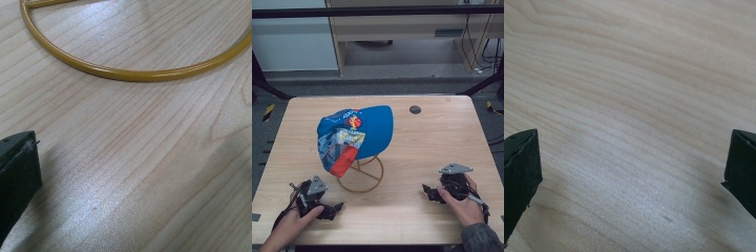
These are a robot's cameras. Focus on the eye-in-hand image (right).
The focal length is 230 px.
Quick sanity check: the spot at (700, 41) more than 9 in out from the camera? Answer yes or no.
No
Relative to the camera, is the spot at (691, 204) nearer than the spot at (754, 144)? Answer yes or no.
No
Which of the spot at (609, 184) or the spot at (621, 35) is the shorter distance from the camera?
spot at (609, 184)
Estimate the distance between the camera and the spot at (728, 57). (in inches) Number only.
6.0
